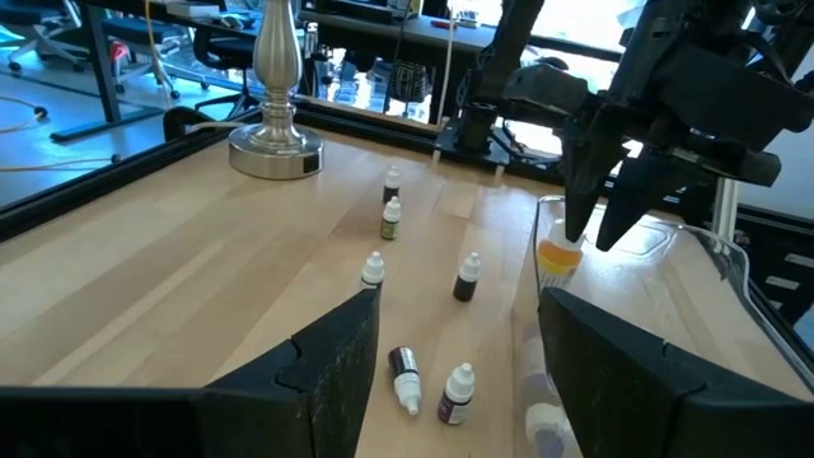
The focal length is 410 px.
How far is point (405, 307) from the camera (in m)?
0.367
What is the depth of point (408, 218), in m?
0.509
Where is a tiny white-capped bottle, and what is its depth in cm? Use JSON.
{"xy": [374, 265], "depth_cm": 34.7}
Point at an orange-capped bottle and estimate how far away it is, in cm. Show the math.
Pixel: (557, 249)
Opposite edges: (538, 247), (576, 266)
Span in the image = sqrt((576 - 538)^2 + (266 - 247)^2) = 42 px
Physical span ≈ 3.4 cm
Distance from the camera = focal length * physical span / span in the image = 410 * 3.4 / 42 = 33.2 cm
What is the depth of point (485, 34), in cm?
104.9
